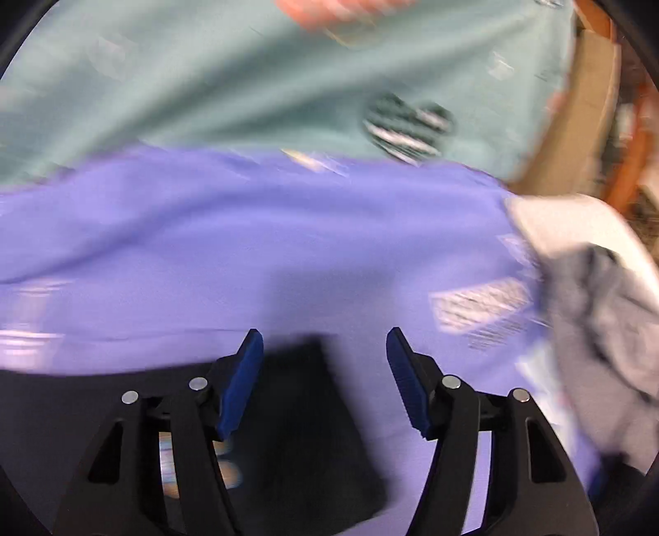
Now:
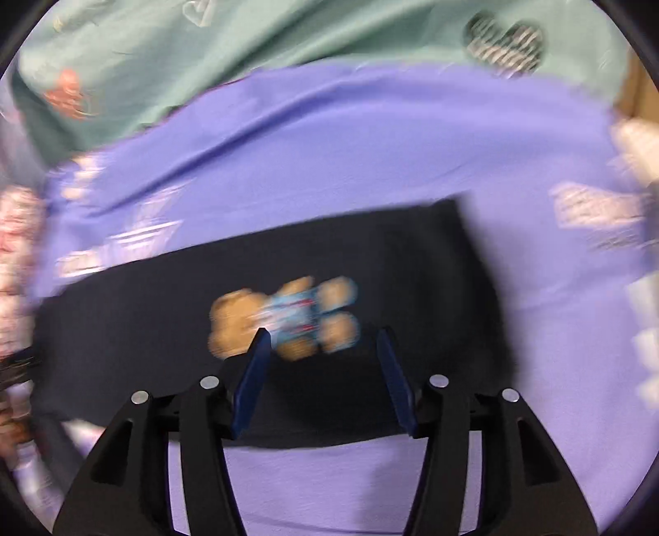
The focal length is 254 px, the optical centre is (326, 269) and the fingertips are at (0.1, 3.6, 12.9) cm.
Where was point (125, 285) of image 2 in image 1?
[14, 399]
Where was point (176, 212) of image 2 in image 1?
[55, 322]
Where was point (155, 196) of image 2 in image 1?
[34, 290]
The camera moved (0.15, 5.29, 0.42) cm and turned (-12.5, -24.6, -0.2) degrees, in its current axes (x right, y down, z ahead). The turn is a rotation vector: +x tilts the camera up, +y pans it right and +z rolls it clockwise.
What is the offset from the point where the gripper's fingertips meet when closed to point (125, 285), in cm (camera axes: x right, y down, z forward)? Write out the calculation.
Match in image 1: (14, 399)
Lens distortion: too large to triangulate
Depth ≈ 18.5 cm
Right of the camera ≈ -19.1 cm
Down from the camera ≈ 1.5 cm
Offset = (right, down, depth) - fingertips = (-19.1, 1.5, 18.5) - (0.1, 3.6, 12.9) = (-19.2, -2.1, 5.6) cm
Between the fingers? no
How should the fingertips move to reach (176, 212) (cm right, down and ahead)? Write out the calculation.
Match in image 1: (55, 322)
Lens distortion: too large to triangulate
Depth ≈ 21.3 cm
Right of the camera ≈ -14.8 cm
Down from the camera ≈ -5.6 cm
Offset = (right, down, depth) - fingertips = (-14.8, -5.6, 21.3) - (0.1, 3.6, 12.9) = (-14.9, -9.2, 8.4) cm
Between the fingers? no
